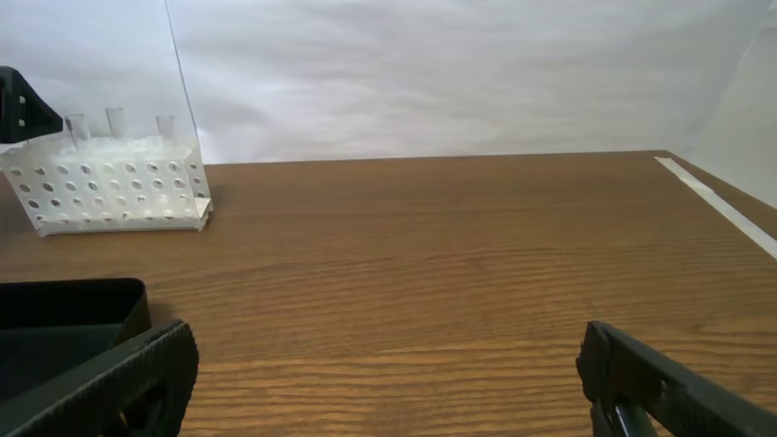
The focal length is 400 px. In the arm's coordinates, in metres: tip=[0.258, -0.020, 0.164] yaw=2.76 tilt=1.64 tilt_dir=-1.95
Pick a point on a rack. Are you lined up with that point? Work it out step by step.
Rack: pixel (115, 188)
Going straight down, the gripper lands: below the picture
Error right in the picture ≈ -0.315 m
Error up in the picture ≈ 0.293 m
Picture right, in the arm's axes = (cos(yaw), sin(yaw)) = (cos(2.76), sin(2.76)) = (-0.928, 0.372)
Picture up, in the arm's axes = (-sin(yaw), cos(yaw)) = (-0.372, -0.928)
Move = error right × picture right + error up × picture up = -0.315 × (-0.928, 0.372) + 0.293 × (-0.372, -0.928) = (0.183, -0.389) m
Goal = tip + move = (0.258, -0.020) + (0.183, -0.389) = (0.441, -0.409) m
Length of the move = √(0.183² + (-0.389)²) = 0.430 m
Lined up (within 0.02 m)? 0.430 ≥ 0.02, so no
